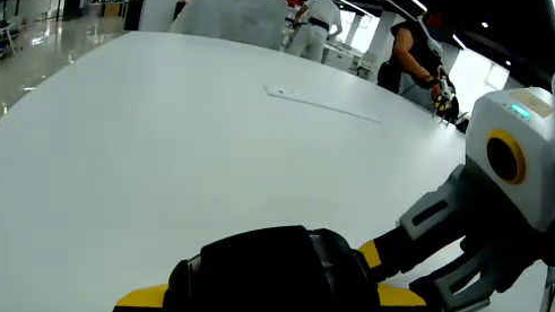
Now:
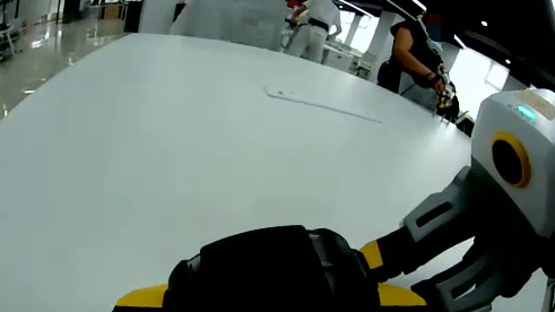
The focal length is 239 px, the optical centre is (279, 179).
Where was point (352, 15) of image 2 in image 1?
[352, 15]
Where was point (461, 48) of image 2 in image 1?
[461, 48]
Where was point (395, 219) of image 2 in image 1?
[393, 218]
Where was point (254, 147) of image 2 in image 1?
[254, 146]
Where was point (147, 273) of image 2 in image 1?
[147, 273]
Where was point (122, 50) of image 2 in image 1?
[122, 48]
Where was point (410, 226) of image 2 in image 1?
[407, 225]
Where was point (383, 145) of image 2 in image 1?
[383, 145]
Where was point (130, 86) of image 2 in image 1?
[130, 84]
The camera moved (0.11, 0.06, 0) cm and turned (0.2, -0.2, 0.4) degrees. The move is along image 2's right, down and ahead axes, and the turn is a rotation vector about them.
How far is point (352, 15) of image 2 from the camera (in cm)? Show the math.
Match in image 1: (352, 15)
Lens distortion: too large to triangulate
Estimated depth ≈ 509.6 cm
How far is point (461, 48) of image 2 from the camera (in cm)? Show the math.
Match in image 1: (461, 48)
Lens distortion: too large to triangulate
Estimated depth ≈ 400.3 cm
